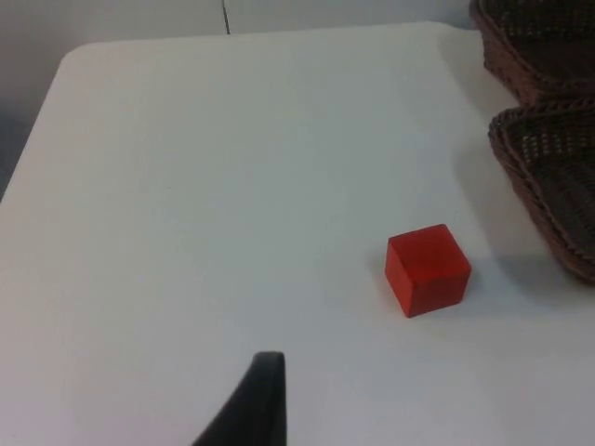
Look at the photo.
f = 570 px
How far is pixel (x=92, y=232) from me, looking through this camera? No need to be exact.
About 54 centimetres.

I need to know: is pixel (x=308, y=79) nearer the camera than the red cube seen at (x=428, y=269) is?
Nope.

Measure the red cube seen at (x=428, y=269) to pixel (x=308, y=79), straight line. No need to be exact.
About 34 centimetres.

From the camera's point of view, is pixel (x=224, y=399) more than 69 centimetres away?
Nope.

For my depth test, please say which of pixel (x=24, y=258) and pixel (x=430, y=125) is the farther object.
Pixel (x=430, y=125).

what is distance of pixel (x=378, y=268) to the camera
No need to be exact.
About 50 centimetres.

